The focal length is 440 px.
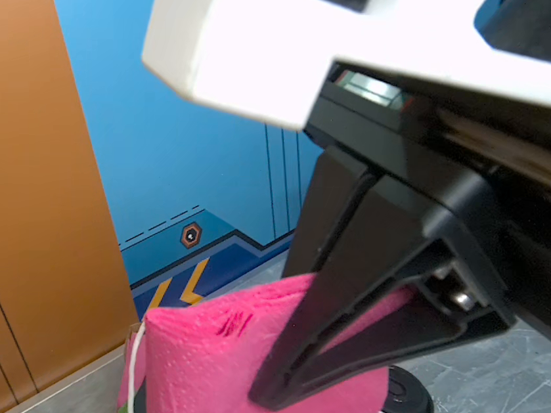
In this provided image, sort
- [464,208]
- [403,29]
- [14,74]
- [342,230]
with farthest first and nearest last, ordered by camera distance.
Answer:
[14,74] > [342,230] > [464,208] > [403,29]

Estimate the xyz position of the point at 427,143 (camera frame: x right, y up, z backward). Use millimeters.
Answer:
(36, 14, -134)

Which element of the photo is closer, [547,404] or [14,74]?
[14,74]

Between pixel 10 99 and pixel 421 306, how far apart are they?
0.532 m

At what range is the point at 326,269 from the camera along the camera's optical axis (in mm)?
138

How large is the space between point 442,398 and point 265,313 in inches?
21.49

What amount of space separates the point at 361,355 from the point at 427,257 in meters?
0.044

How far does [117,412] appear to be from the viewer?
1.861 ft

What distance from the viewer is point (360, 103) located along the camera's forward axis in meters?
0.151

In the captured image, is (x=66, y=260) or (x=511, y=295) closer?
(x=511, y=295)

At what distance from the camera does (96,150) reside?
60.8 cm

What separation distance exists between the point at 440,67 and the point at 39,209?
585 mm

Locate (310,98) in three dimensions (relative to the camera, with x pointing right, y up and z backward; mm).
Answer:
(5, 18, -88)

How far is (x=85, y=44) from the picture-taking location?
56.3 cm

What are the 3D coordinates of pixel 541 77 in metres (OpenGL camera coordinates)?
(0.049, 0.022, -0.110)

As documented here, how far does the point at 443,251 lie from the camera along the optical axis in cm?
13.0

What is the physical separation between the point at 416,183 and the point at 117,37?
571mm

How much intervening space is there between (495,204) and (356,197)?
31mm

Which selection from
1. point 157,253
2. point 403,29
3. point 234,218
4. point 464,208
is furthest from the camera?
point 234,218

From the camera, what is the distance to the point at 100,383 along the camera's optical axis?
61.9 cm

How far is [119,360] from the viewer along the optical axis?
65.7cm

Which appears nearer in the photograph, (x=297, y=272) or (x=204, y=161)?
(x=297, y=272)

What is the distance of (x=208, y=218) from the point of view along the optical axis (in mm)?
790
